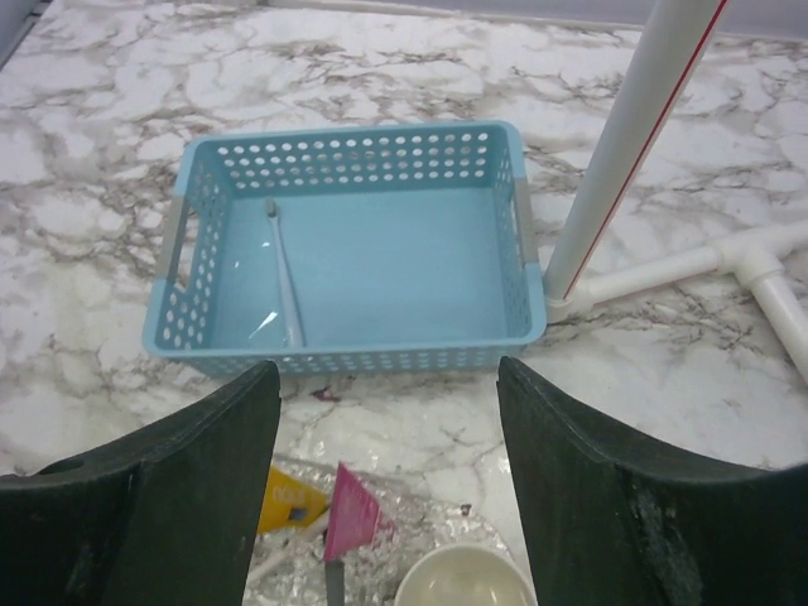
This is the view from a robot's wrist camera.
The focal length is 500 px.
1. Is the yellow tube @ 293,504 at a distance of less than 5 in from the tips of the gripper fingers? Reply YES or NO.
NO
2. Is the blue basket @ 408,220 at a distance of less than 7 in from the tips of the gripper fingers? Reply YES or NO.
NO
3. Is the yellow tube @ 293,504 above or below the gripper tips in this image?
below
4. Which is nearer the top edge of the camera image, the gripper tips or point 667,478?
the gripper tips
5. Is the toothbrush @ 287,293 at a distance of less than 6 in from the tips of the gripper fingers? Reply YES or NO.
NO
